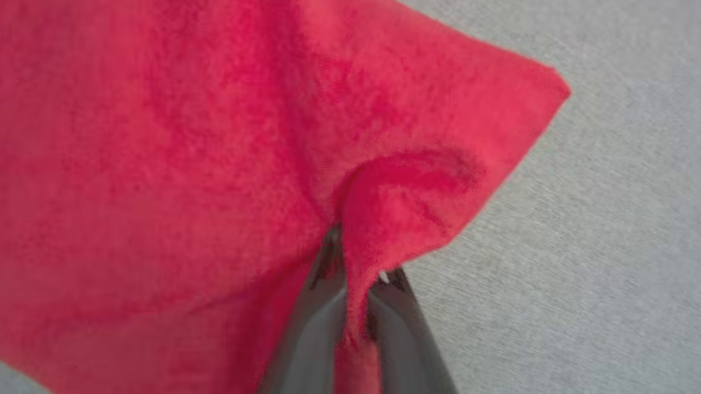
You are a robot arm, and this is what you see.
Q1. Pixel [469, 348] vs pixel [13, 83]: is the first one nearer the camera?
A1. nope

Q2. Pixel [34, 105] — depth in millimeters?
A2. approximately 105 mm

Q3. Is it more than 200 mm from the camera to pixel [173, 42]?
A3. nope

Q4. Would you say pixel [91, 68] is behind pixel [444, 334], depth-wise, from the camera's view?
A4. nope

Q5. Tell me the distance from the viewpoint to pixel [110, 19]. [millimeters]
A5. approximately 112 mm

